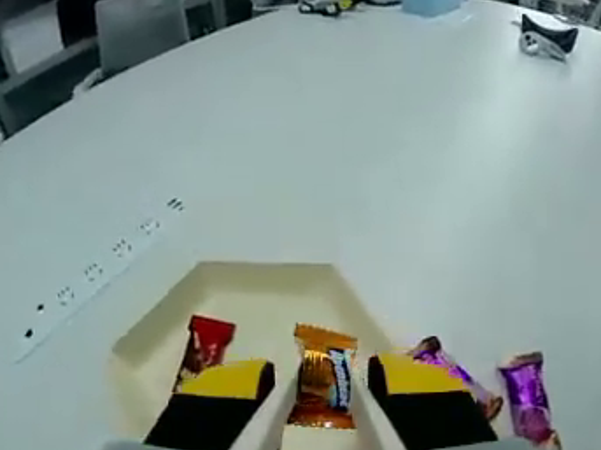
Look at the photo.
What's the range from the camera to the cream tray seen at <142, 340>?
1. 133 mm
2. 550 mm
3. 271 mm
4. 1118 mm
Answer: 3
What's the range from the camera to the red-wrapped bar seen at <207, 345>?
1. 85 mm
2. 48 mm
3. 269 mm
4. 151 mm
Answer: 3
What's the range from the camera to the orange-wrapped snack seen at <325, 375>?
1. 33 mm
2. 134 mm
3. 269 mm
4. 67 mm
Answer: 2
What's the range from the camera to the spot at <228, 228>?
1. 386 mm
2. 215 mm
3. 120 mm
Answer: 1
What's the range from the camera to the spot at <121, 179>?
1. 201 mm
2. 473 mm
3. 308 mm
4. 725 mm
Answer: 2
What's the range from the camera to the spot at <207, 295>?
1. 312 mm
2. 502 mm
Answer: 1
